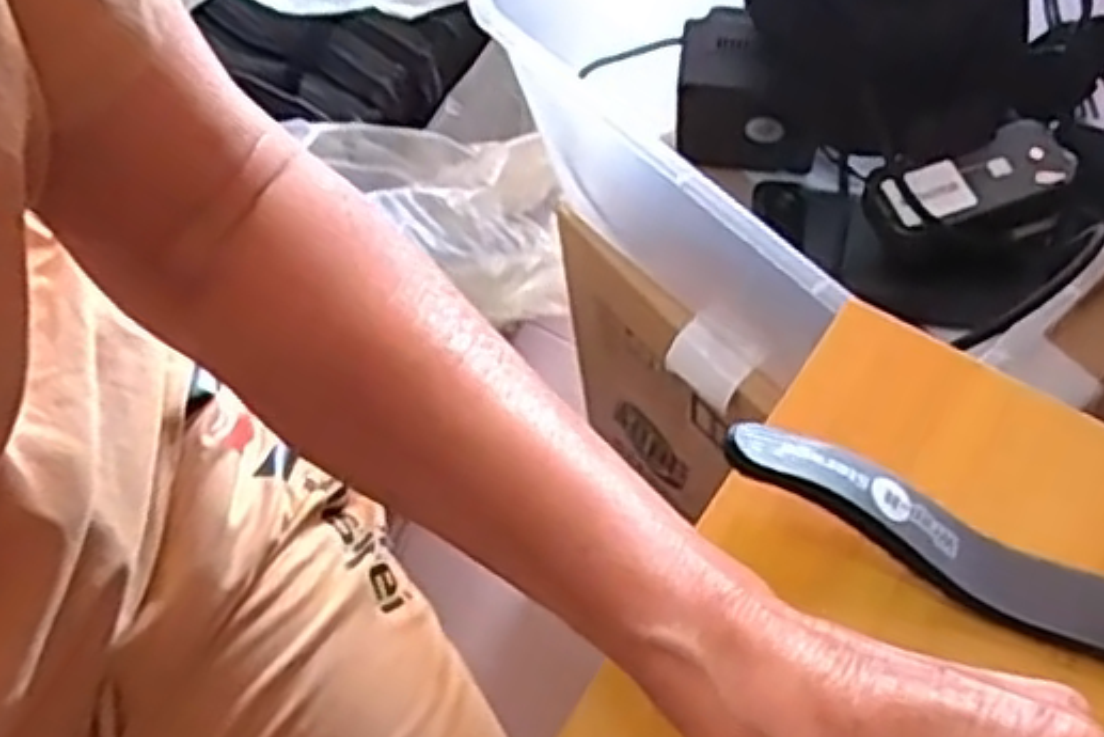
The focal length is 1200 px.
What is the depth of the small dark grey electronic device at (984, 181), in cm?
60.6
